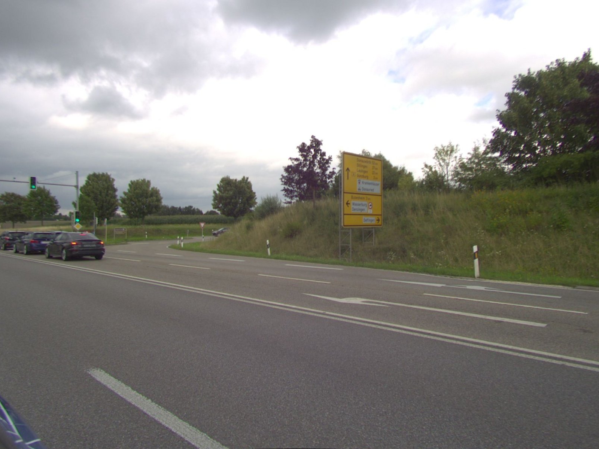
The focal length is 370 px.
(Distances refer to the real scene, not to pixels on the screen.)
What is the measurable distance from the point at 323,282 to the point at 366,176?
11.2 meters

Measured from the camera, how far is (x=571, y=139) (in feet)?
73.7

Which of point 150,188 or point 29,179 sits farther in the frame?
point 150,188

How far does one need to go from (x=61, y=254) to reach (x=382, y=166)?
58.1ft

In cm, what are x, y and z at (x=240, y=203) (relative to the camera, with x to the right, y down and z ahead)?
(-1224, -427, 7755)

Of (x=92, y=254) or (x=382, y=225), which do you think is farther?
(x=382, y=225)

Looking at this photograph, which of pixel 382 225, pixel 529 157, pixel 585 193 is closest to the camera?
pixel 585 193

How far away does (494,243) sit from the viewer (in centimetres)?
1671

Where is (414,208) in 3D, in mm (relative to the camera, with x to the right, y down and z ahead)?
(7187, -962, 23413)

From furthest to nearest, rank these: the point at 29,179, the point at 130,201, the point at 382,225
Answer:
the point at 130,201 → the point at 29,179 → the point at 382,225

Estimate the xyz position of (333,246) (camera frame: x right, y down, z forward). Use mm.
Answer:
(2069, 1344, 23056)

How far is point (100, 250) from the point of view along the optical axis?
735 inches

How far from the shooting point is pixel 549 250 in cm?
1495

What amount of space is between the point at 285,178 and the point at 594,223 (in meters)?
41.8

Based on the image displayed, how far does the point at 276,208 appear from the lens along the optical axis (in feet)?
120

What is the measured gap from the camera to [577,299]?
8291 mm

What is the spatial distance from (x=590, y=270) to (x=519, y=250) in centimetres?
273

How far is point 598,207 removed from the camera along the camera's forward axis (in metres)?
16.3

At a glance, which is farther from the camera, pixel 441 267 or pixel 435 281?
pixel 441 267

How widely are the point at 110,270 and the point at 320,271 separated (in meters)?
8.14

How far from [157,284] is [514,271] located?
12.7m

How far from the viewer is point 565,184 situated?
22179 mm

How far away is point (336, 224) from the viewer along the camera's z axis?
86.2 feet
